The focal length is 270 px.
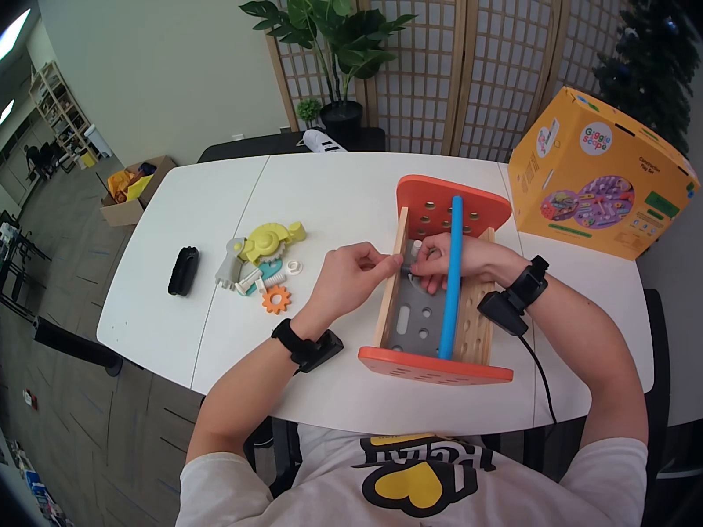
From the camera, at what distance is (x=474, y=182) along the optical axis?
571mm

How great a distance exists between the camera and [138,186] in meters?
1.357

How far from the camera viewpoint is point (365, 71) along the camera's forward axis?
0.882 meters

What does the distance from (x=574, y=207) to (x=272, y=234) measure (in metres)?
0.589

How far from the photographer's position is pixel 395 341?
1.284 feet

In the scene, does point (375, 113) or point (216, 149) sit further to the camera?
point (216, 149)

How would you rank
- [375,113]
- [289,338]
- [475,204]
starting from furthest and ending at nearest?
[375,113], [475,204], [289,338]

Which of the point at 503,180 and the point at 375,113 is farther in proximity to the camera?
the point at 375,113

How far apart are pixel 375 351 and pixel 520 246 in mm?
404

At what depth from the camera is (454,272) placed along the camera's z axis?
300 millimetres

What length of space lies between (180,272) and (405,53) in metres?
1.106

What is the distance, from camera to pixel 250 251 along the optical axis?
0.487 metres

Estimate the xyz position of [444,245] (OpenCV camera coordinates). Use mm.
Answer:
(128, -25, 359)

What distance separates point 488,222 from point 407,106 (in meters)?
0.942

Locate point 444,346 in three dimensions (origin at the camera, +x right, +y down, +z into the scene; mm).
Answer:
(97, 88, 262)

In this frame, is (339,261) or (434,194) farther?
(434,194)

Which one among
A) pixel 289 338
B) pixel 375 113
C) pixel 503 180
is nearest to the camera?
pixel 289 338

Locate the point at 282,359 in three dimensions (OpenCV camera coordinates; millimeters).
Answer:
(-85, 118, 310)

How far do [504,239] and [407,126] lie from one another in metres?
0.903

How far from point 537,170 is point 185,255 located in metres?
0.750

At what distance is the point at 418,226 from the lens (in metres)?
0.431

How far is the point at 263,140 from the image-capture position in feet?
4.526

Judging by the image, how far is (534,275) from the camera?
0.873ft
